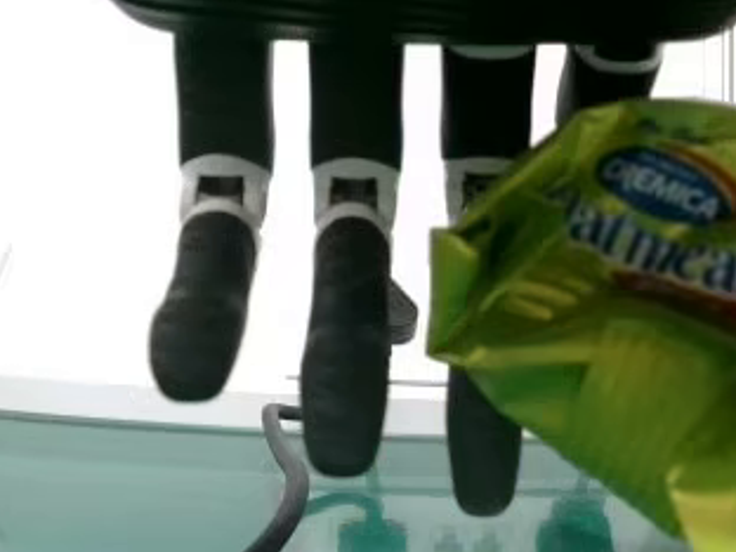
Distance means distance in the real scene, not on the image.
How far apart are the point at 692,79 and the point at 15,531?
51.9 cm

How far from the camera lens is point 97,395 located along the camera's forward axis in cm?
47.9

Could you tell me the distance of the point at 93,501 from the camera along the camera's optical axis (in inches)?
12.74

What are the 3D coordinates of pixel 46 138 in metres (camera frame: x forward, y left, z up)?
(0.571, 0.210, 0.088)

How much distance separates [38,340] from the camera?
0.494 meters

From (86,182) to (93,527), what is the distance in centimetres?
32.6

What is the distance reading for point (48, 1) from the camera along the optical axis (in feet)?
1.891

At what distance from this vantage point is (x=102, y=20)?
0.577 meters

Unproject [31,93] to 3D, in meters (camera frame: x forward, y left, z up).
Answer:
(0.573, 0.223, 0.118)

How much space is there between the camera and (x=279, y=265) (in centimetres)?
53.0

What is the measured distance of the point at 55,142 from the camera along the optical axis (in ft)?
1.875

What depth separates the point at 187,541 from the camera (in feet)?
0.926

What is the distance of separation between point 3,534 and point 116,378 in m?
0.212

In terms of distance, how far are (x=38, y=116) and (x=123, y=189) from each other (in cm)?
7.8

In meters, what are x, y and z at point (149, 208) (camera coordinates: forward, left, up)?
(0.569, 0.138, 0.042)

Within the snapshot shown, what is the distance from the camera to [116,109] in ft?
1.889
